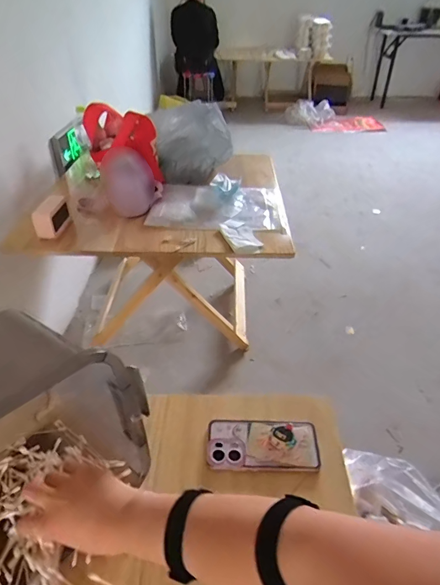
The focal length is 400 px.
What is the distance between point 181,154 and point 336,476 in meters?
1.181

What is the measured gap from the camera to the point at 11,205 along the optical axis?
1.152m

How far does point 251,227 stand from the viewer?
117.0 centimetres

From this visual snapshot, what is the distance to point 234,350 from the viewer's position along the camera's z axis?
1524 millimetres

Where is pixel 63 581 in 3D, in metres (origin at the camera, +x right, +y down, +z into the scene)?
(-0.176, 0.326, 0.454)

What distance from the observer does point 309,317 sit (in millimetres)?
1850

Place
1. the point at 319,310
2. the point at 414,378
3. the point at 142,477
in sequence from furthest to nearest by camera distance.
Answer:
the point at 319,310 > the point at 414,378 > the point at 142,477

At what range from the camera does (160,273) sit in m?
1.308

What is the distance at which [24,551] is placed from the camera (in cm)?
45.7

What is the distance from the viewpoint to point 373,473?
3.381ft

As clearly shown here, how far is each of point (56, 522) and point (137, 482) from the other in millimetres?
128

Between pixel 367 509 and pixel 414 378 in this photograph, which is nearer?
pixel 367 509

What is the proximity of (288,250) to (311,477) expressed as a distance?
2.097 feet

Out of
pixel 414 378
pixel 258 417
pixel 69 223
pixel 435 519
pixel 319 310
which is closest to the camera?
pixel 258 417

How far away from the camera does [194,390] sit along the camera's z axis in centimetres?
152.9

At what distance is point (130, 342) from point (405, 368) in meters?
1.059

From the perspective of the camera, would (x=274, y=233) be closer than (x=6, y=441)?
No

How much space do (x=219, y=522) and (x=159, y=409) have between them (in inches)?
12.45

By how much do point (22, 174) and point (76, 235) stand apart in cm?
28.4

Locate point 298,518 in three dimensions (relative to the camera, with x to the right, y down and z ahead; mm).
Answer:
(58, 167, 293)

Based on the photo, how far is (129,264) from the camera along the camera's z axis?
5.520 ft

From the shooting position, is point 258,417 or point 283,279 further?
point 283,279

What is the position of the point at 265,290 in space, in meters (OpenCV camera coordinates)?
(0.222, -0.012, 1.943)
